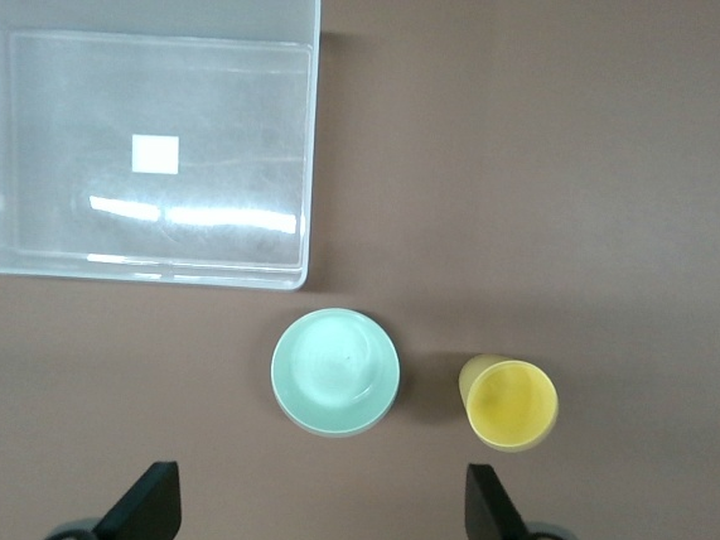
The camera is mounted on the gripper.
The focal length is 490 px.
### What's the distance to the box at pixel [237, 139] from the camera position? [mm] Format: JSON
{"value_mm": 473}

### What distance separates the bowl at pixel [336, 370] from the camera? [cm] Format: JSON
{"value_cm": 49.5}

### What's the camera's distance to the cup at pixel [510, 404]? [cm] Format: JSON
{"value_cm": 48.0}

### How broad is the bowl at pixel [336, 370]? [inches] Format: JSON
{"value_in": 4.9}

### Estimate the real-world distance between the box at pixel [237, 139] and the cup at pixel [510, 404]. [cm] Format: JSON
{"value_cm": 37.2}

